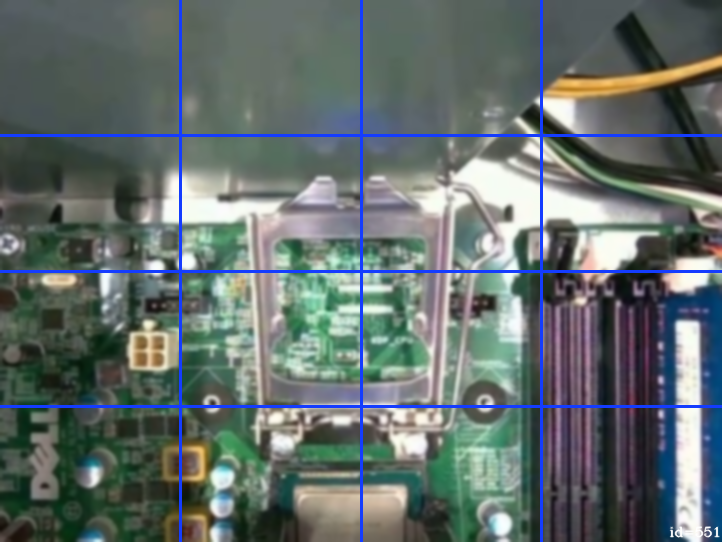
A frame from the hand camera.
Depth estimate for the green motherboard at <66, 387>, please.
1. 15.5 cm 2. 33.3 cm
1.
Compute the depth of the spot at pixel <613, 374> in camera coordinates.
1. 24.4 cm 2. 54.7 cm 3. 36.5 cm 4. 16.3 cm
4.
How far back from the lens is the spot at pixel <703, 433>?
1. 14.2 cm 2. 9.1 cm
1.
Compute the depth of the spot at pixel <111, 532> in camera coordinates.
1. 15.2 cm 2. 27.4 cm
1.
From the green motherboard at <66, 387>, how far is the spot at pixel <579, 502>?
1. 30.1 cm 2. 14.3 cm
2.
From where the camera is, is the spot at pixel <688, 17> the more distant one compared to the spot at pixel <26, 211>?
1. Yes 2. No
1.
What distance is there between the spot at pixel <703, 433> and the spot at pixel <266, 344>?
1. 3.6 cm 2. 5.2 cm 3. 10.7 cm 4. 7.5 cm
3.
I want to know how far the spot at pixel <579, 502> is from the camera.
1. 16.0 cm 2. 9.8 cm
1.
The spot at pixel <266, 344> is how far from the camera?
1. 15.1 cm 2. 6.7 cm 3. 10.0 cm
1.
